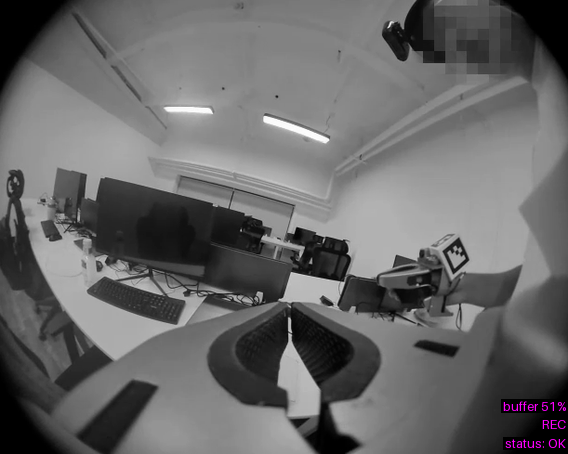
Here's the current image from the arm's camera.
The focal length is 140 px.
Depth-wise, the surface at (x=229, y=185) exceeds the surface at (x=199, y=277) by 9.6 ft.
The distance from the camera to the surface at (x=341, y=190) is 11.7 ft.
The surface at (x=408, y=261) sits 2.4 ft from the camera.
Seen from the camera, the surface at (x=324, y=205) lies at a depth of 11.9 ft.
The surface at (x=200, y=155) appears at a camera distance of 10.7 ft.
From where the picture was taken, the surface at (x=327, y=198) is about 11.0 ft away.
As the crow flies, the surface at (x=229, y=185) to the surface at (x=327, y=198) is 8.4 ft.
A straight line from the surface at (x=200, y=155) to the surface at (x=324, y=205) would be 11.9 ft long.
